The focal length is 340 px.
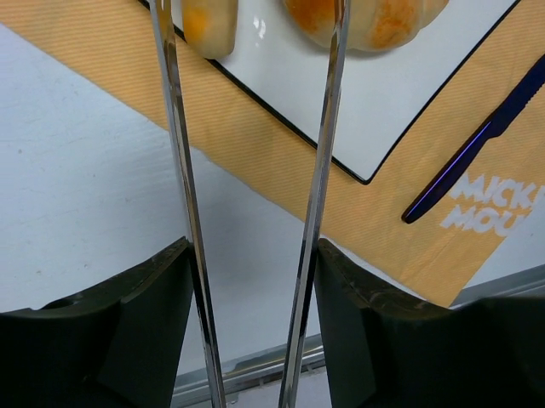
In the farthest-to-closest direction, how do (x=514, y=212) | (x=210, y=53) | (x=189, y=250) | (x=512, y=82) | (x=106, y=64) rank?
1. (x=514, y=212)
2. (x=512, y=82)
3. (x=106, y=64)
4. (x=210, y=53)
5. (x=189, y=250)

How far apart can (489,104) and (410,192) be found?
0.09m

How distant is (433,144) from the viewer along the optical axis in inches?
10.48

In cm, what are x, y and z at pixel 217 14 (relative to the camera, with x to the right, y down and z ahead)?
(-2.4, -9.6, 16.5)

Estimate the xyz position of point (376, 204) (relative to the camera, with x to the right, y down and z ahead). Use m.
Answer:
(0.092, -0.002, 0.277)

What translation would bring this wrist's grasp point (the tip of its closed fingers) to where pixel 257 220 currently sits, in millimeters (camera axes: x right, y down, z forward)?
(-1, -6, 115)

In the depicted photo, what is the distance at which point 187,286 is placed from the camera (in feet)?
0.44

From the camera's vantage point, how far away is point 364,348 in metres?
0.07

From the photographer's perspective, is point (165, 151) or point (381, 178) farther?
point (381, 178)

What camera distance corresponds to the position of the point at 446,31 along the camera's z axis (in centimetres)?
22.6

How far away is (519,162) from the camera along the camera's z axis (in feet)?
0.94

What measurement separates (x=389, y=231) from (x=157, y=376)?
0.782 ft

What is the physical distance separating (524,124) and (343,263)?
0.868 ft

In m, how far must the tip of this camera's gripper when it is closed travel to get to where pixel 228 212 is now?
0.11

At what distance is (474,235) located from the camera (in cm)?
30.7

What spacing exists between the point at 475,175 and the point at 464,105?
63 millimetres

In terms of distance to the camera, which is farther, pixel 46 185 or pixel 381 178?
pixel 381 178

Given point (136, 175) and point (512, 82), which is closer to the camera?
point (136, 175)

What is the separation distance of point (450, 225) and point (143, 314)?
0.29m

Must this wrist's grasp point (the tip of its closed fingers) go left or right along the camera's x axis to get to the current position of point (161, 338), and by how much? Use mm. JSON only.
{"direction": "left", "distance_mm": 27}

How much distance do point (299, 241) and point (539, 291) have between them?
0.28 meters

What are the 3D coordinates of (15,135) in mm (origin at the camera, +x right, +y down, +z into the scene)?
(-162, -46, 214)

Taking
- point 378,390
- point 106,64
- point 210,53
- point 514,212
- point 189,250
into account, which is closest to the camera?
point 378,390

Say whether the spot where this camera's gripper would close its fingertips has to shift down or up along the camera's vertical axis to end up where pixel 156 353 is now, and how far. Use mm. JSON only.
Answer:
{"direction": "down", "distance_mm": 26}

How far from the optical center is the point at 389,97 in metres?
0.24

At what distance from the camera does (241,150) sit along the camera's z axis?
0.24 m

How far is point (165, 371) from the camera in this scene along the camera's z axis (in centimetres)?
10.6
